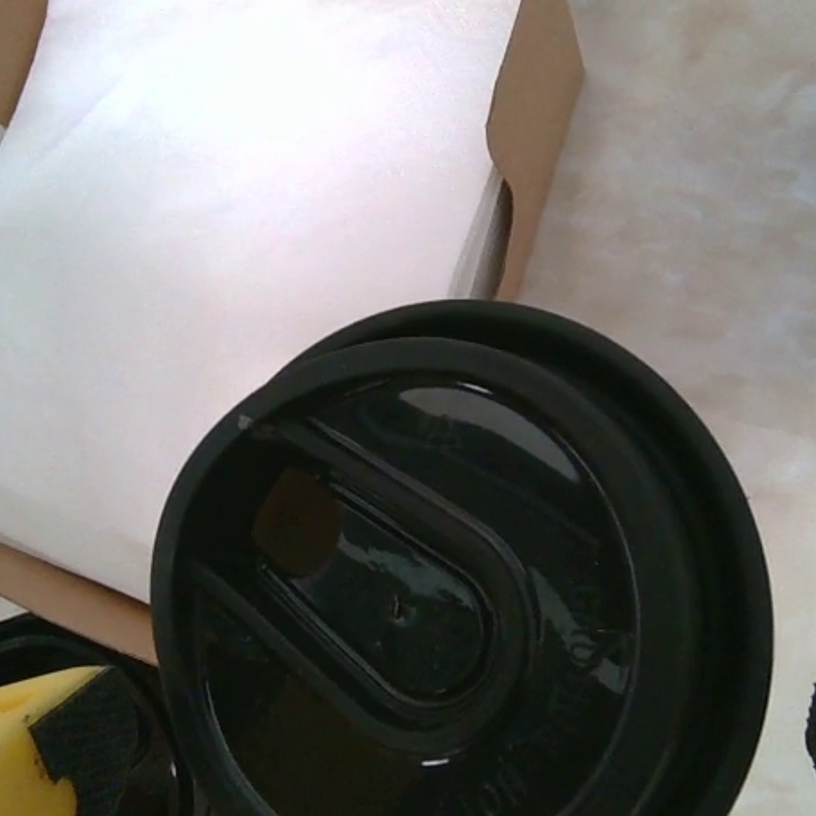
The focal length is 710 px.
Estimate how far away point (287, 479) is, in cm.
9.9
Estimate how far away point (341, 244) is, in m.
0.200
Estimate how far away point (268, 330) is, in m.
0.203
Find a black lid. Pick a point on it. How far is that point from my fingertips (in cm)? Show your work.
Where the fingertips would meet: pixel (473, 702), depth ≈ 9.3 cm
Black lid: pixel (461, 603), depth ≈ 8.5 cm
Ahead = object depth - fingertip depth = 8.5 - 9.3 = -0.8 cm
Right of the fingertips ≈ -0.1 cm
Down from the fingertips ≈ -1.5 cm
Total distance = sqrt(ahead^2 + right^2 + down^2) = sqrt((-0.8)^2 + (-0.1)^2 + (-1.5)^2) = 1.7 cm
